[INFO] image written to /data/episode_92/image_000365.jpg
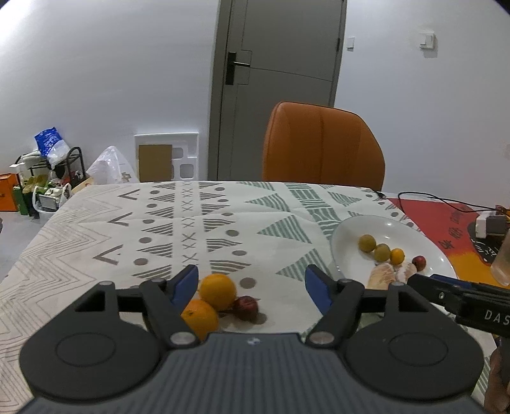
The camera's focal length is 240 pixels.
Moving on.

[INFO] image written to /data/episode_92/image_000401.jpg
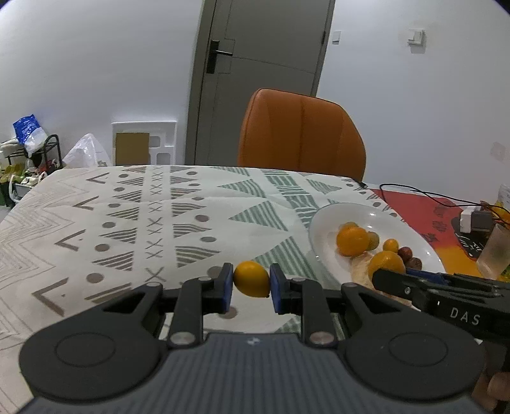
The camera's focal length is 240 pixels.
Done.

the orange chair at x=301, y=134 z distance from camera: 0.745 m
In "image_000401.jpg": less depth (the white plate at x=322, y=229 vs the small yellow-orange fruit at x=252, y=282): The small yellow-orange fruit
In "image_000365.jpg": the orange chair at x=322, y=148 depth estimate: 0.765 m
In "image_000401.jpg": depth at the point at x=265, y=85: 1.452 m
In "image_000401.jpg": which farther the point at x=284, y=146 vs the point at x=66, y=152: The point at x=66, y=152
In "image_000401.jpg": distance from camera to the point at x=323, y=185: 0.470 m
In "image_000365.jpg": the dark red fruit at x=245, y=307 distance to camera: 0.216 m
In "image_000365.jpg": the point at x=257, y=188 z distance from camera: 0.470 m
